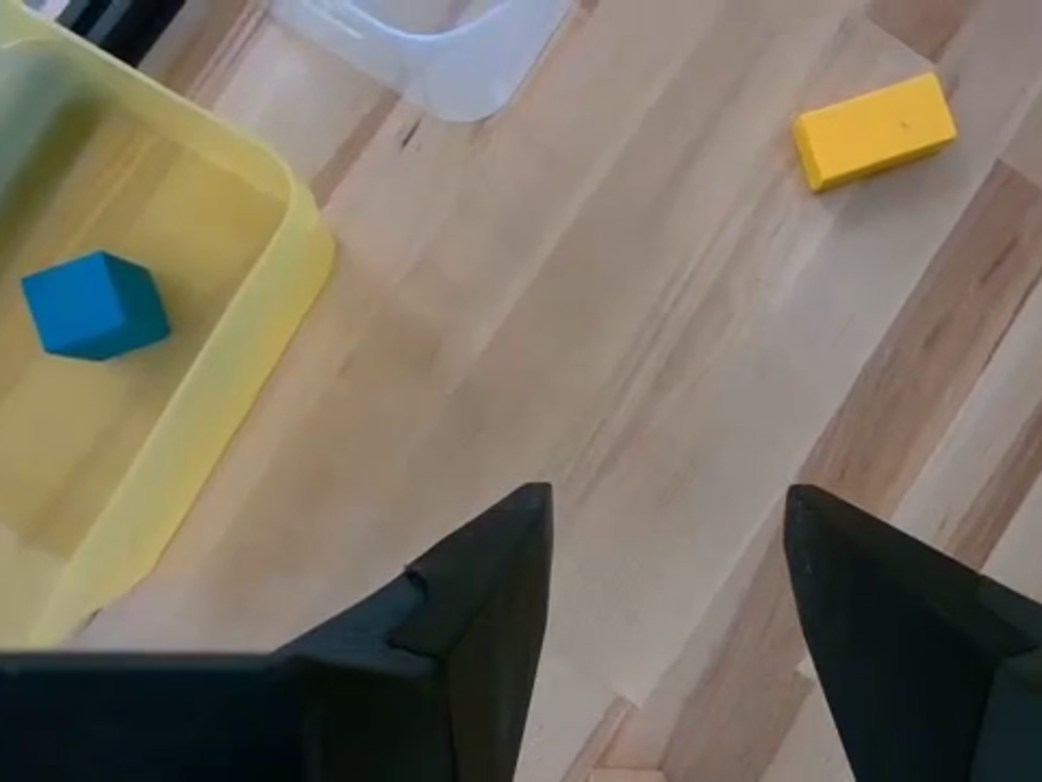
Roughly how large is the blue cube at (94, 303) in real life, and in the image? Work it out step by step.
Actual size ~ 3.8 cm
Edge pixels: (79, 259), (113, 358)
Size in the image = sqrt((113 - 79)**2 + (358 - 259)**2) = 105 px
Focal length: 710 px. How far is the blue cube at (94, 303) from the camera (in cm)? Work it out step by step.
Distance = focal length * actual size / size in the image = 710 * 3.8 / 105 = 25.7 cm
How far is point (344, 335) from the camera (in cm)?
28.2
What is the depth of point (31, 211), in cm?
27.3
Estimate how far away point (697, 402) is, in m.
0.287
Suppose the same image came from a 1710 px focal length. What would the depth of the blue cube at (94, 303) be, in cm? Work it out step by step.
Distance = focal length * actual size / size in the image = 1710 * 3.8 / 105 = 61.9 cm
